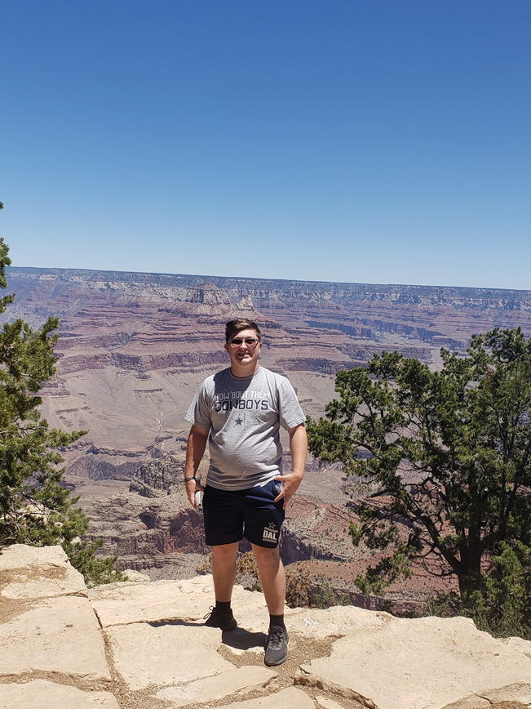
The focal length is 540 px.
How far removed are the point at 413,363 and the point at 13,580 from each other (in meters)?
11.9

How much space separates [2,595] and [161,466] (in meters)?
66.2

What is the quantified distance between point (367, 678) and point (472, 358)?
1551 cm

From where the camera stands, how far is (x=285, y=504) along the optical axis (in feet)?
11.7

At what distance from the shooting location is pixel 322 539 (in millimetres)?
47478

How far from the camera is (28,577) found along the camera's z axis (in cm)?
483

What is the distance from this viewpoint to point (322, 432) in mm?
13819

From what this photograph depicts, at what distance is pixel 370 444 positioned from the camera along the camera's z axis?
47.0ft

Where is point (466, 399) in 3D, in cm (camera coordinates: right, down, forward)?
(568, 131, 1526)

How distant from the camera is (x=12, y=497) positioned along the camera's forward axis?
27.0ft

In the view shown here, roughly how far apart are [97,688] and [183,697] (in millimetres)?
527

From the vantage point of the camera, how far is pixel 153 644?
3.74m

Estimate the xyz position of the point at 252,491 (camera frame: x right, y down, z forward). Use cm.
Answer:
(-9, 92, 351)

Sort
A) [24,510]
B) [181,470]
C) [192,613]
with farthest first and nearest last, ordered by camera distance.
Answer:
1. [181,470]
2. [24,510]
3. [192,613]

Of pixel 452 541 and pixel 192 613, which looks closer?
pixel 192 613

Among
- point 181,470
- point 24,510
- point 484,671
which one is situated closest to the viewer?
point 484,671

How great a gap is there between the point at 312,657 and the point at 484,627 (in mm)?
2566

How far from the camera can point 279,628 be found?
3.67 m

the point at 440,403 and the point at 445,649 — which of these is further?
the point at 440,403

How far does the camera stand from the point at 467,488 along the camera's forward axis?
14646 mm

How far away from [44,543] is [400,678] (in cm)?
819

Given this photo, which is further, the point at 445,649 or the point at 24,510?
the point at 24,510

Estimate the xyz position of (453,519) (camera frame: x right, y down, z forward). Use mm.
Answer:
(4824, 4254, 13590)
